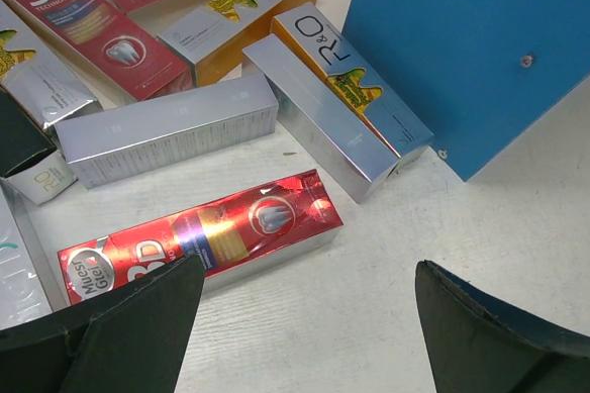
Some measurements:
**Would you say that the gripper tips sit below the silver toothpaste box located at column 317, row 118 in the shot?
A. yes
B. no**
A. yes

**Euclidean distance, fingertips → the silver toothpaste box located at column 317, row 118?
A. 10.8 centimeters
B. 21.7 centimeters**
B. 21.7 centimeters

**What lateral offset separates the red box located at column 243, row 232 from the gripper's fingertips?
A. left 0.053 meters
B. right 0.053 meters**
A. left 0.053 meters

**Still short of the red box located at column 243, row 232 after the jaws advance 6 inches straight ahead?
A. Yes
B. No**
B. No

